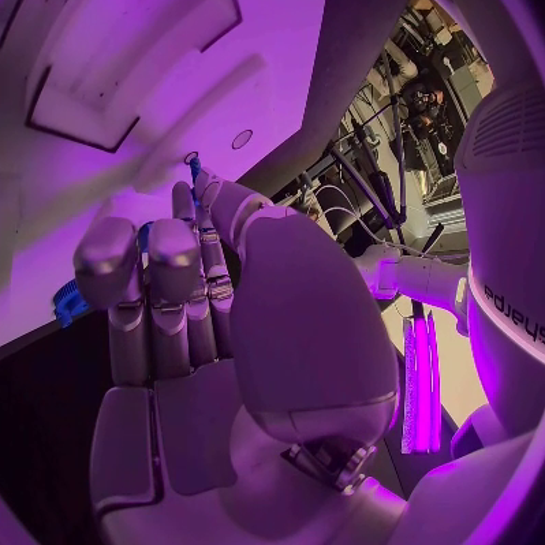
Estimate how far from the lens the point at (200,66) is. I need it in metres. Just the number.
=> 0.061
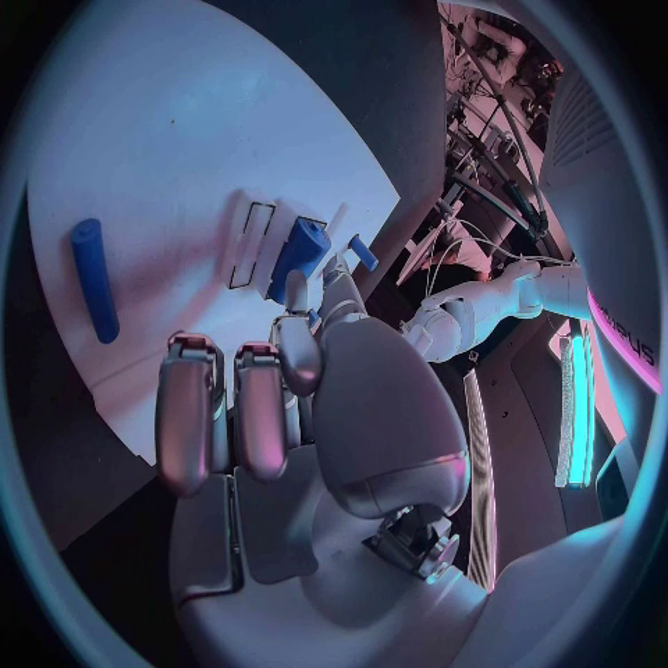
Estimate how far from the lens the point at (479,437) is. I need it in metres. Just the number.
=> 1.610
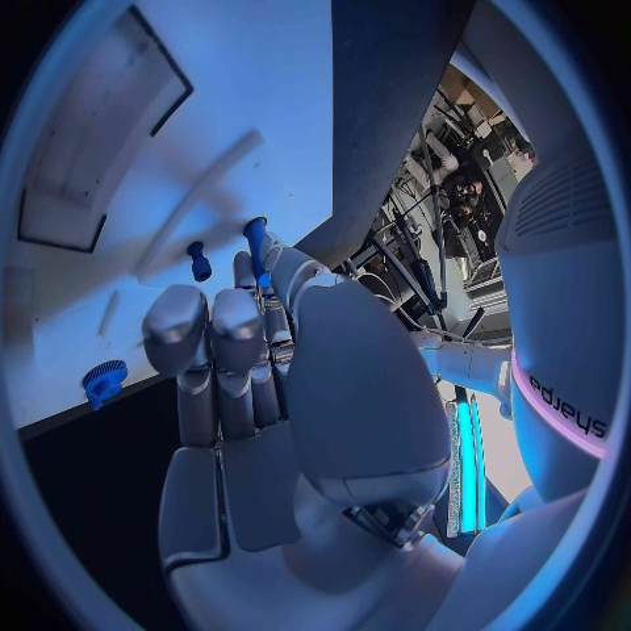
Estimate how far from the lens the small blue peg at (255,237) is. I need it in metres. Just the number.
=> 0.123
